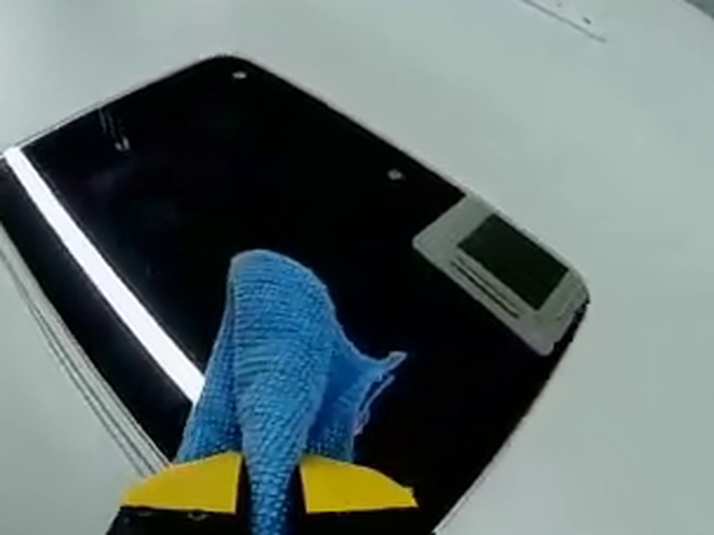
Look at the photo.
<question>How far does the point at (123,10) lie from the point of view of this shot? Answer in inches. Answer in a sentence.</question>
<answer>The estimated depth of the point at (123,10) from the camera is 11.4 in.</answer>
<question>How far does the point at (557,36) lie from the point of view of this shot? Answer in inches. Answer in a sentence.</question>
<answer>The estimated depth of the point at (557,36) from the camera is 14.8 in.</answer>
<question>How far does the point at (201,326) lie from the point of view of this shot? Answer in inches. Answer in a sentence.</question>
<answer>The estimated depth of the point at (201,326) from the camera is 5.9 in.</answer>
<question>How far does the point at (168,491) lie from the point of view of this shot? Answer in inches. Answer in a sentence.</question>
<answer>The estimated depth of the point at (168,491) from the camera is 3.1 in.</answer>
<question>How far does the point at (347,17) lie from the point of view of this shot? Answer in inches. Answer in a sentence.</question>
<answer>The estimated depth of the point at (347,17) from the camera is 12.5 in.</answer>
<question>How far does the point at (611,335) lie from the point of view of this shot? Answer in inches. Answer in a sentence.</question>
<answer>The estimated depth of the point at (611,335) from the camera is 7.1 in.</answer>
